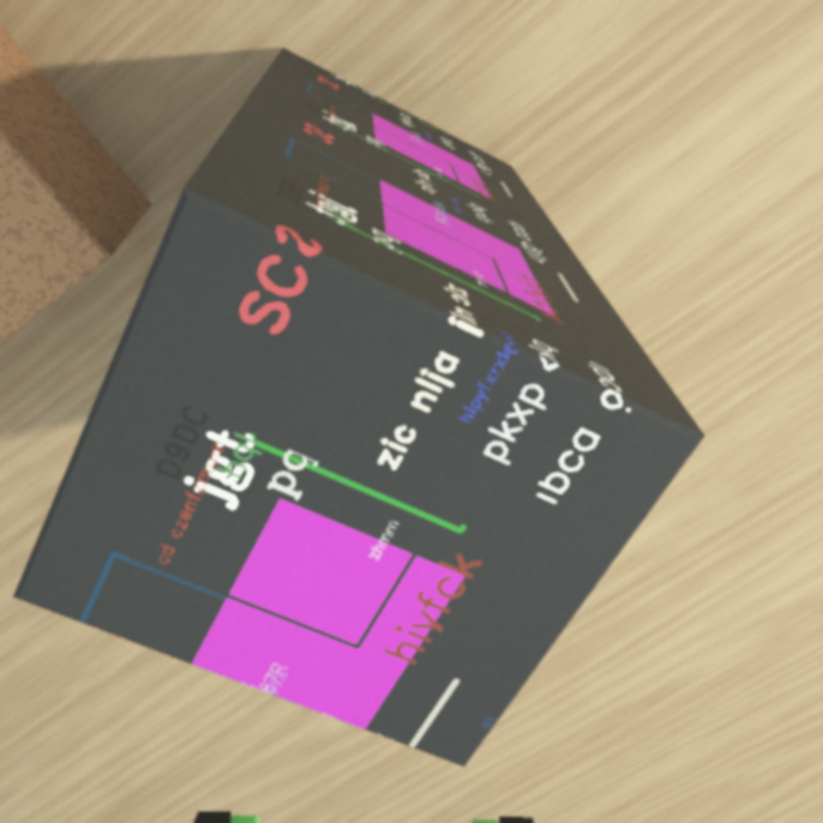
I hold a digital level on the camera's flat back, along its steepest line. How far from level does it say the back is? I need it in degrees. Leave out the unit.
26
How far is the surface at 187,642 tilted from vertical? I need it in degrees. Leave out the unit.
90
